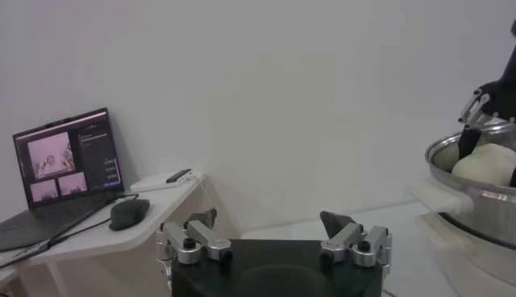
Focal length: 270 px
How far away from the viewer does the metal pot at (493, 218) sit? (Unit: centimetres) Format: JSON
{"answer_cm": 29.9}

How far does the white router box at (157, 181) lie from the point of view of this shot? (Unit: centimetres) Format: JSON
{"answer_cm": 72.9}

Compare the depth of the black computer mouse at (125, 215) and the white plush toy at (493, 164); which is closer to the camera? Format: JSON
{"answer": "white plush toy"}

